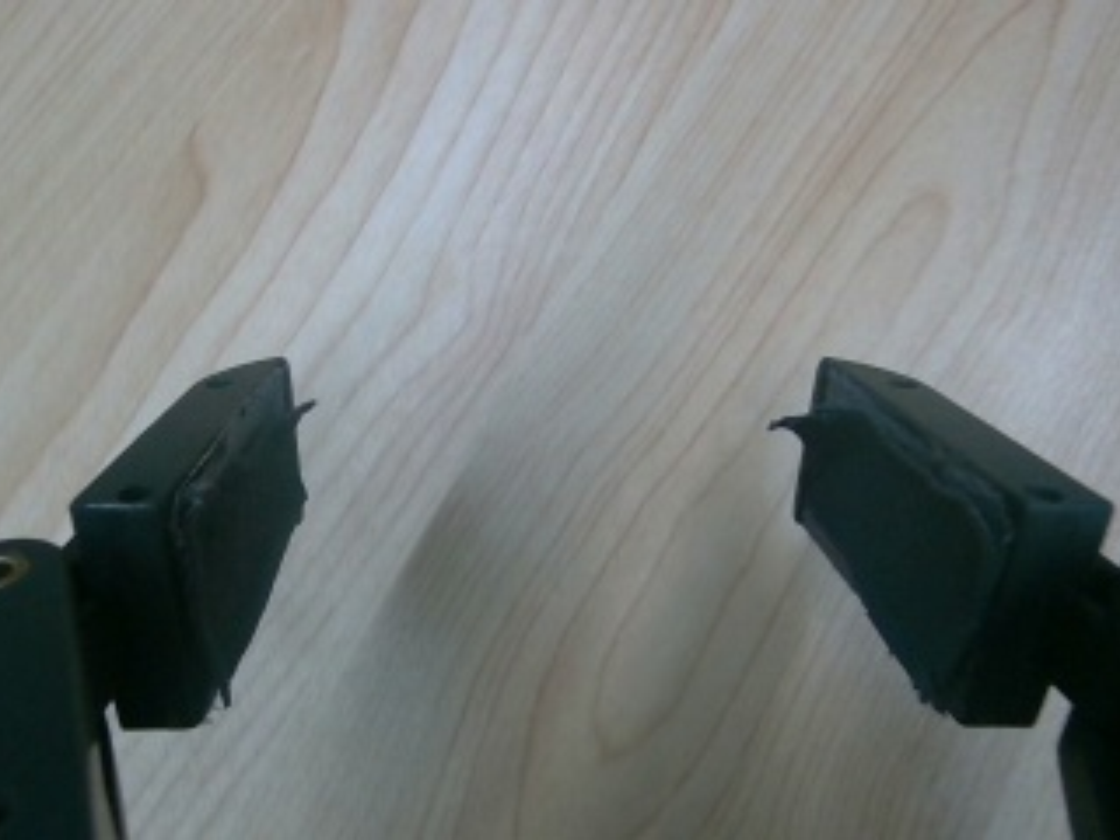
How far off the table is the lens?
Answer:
4.9 inches
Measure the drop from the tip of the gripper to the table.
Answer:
0.6 inches
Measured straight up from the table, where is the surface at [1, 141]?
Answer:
0.0 inches
